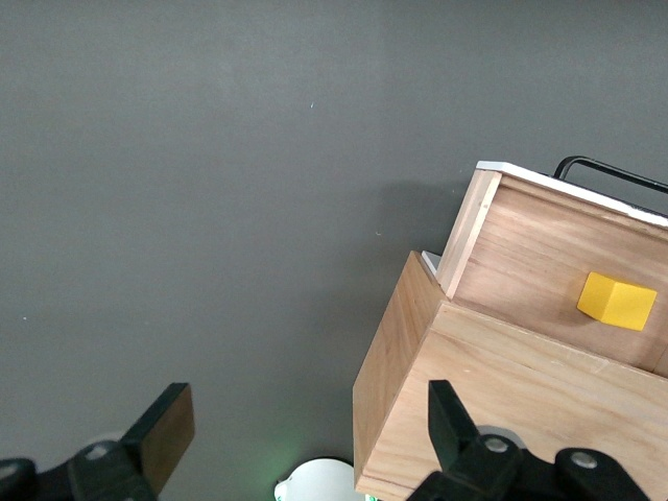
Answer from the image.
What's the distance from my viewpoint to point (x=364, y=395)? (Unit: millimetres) Looks like 584 millimetres.
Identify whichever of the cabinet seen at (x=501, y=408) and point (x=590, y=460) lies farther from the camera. The cabinet seen at (x=501, y=408), I'd say.
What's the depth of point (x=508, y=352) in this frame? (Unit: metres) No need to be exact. Looks like 0.42 metres.
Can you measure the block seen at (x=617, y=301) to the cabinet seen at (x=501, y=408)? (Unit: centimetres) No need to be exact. Straight line: 18 centimetres.
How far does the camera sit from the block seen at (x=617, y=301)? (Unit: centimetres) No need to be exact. Around 45 centimetres.
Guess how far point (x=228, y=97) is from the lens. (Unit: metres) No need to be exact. That's 0.56 metres.
